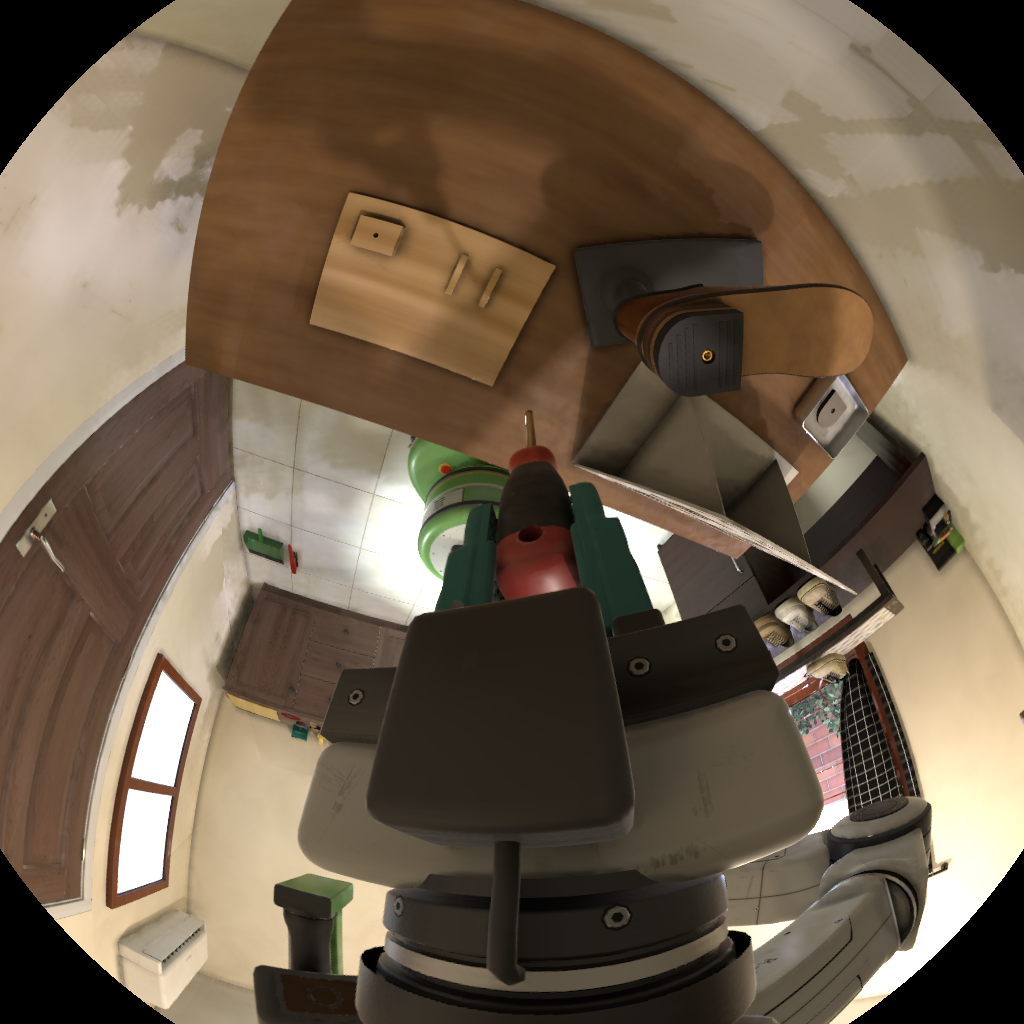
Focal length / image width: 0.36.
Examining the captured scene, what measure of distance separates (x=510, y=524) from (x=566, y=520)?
0.020m

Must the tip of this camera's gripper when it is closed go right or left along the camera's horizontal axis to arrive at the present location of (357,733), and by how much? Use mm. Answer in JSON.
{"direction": "left", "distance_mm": 43}

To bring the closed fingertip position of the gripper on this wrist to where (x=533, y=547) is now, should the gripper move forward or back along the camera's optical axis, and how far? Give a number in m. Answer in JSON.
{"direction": "back", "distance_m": 0.039}

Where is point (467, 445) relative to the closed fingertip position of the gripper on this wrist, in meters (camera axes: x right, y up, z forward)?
(-0.074, 0.098, 0.356)

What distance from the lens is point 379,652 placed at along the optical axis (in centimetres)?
211.6

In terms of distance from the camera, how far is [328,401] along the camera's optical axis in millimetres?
451

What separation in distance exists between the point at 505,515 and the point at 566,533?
0.028m

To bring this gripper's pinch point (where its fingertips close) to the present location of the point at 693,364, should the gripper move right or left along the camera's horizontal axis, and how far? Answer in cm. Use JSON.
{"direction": "right", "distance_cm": 10.8}

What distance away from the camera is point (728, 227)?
29.9cm

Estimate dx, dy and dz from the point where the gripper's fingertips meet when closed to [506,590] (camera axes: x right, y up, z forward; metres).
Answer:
(-0.013, -0.023, -0.033)

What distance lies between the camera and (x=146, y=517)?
2.644 ft

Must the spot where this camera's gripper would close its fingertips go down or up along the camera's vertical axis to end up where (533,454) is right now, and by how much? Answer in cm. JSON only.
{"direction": "up", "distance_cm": 3.3}

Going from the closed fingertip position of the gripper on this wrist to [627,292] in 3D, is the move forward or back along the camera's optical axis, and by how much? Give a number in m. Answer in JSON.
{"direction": "forward", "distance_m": 0.173}

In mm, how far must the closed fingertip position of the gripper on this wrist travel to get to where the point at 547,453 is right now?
48

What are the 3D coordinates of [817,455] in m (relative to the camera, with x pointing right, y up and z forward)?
(0.585, 0.108, 0.532)

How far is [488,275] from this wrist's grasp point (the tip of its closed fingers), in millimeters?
329

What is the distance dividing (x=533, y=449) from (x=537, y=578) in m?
0.092

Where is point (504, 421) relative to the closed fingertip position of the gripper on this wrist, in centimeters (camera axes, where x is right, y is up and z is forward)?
(-2.1, 12.6, 33.3)

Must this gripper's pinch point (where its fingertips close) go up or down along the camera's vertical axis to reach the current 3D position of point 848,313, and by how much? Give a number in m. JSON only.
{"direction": "up", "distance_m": 0.174}

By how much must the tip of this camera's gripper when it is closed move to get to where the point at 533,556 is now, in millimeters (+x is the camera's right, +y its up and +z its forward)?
(-4, -10, -41)
